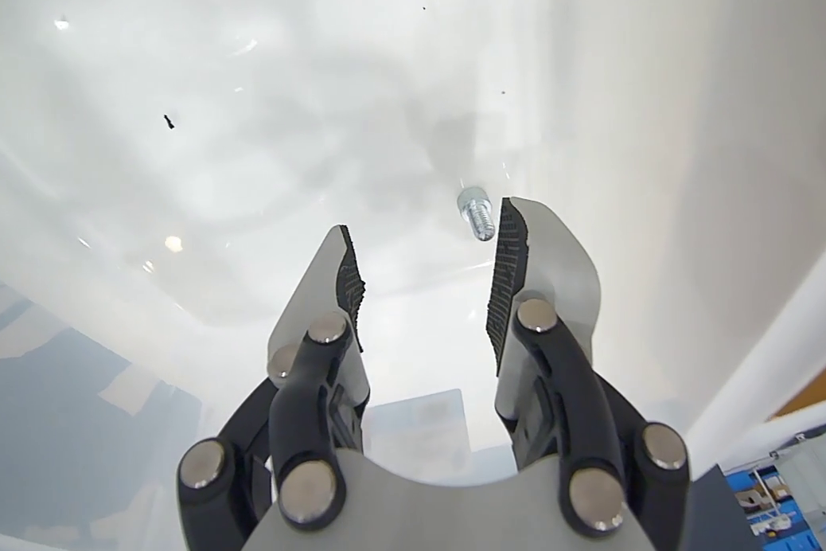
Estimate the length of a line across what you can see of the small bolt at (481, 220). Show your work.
Real size ≈ 2.3 cm
Endpoints: (466, 189), (491, 239)
Apparent size = √((491 - 466)² + (239 - 189)²) = 56 px
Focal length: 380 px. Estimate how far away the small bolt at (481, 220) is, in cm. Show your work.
Depth = focal length · real size / apparent size = 380 · 2.3 / 56 = 15.6 cm
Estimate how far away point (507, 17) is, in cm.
10.7
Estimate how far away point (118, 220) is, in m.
0.135
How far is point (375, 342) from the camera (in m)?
0.214
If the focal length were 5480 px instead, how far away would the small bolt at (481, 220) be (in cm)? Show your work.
Depth = focal length · real size / apparent size = 5480 · 2.3 / 56 = 225.1 cm
